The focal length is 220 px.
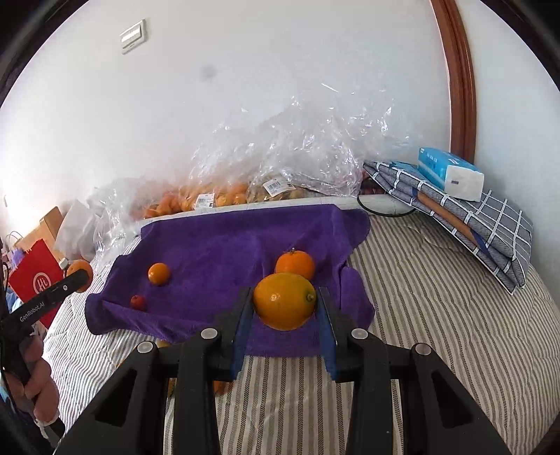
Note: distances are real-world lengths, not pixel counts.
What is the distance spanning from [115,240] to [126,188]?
115 mm

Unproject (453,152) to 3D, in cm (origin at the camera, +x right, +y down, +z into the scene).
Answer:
(45.7, -23.1, 41.1)

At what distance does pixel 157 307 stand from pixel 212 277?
3.47 inches

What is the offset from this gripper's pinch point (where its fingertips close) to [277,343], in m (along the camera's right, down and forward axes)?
(-0.007, 0.050, 0.034)

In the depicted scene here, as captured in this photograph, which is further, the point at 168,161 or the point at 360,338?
the point at 168,161

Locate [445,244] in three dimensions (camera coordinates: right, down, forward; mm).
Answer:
(238, 9, 252)

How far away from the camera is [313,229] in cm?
30.5

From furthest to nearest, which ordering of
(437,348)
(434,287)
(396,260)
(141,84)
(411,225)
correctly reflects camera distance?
(141,84) > (411,225) > (396,260) > (434,287) > (437,348)

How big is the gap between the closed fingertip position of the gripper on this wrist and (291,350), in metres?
0.070

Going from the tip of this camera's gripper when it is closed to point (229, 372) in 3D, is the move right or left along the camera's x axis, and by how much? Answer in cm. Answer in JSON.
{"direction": "left", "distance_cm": 2.0}

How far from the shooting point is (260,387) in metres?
0.154

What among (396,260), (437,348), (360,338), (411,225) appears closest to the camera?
(360,338)

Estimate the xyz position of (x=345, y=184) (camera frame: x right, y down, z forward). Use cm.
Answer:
(9.5, -8.3, 31.7)

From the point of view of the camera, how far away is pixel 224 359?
6.7 centimetres

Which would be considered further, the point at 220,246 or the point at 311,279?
the point at 220,246

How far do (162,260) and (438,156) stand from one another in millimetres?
518

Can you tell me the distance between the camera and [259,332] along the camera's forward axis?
0.538ft

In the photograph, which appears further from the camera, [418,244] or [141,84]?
[141,84]

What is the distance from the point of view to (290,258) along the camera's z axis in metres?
0.224

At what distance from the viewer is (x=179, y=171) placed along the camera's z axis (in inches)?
18.92

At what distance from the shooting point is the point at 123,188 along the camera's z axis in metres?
0.350

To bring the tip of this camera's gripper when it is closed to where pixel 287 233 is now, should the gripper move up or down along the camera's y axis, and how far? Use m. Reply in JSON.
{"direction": "up", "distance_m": 0.042}

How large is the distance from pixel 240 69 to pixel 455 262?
0.530 meters

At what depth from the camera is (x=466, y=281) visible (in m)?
0.192

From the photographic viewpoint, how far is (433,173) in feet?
1.041

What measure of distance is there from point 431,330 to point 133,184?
568mm

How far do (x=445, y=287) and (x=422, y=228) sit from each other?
0.398 feet
